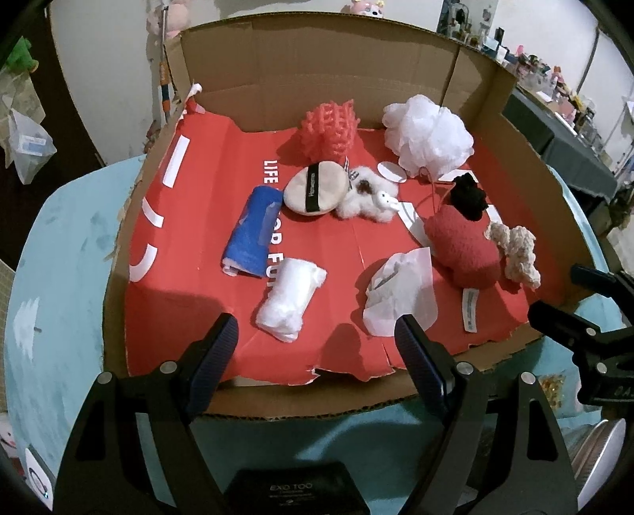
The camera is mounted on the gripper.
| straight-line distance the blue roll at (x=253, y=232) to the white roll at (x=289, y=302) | 0.06 metres |
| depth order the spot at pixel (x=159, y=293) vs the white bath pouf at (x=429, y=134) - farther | The white bath pouf at (x=429, y=134) |
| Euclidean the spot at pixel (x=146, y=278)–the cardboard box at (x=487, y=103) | 0.39 metres |
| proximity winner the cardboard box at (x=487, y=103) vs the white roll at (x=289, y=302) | The white roll |
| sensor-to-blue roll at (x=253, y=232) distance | 0.16 metres |
